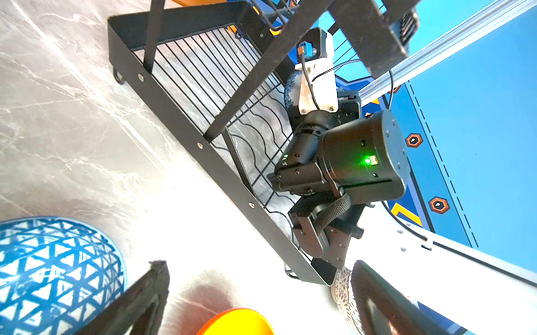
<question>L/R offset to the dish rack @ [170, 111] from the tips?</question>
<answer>4.4 inches left.</answer>
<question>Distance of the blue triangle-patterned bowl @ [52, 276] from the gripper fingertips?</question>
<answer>7.9 inches.</answer>
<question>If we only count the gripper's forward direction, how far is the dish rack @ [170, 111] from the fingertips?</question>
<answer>7.0 inches.</answer>
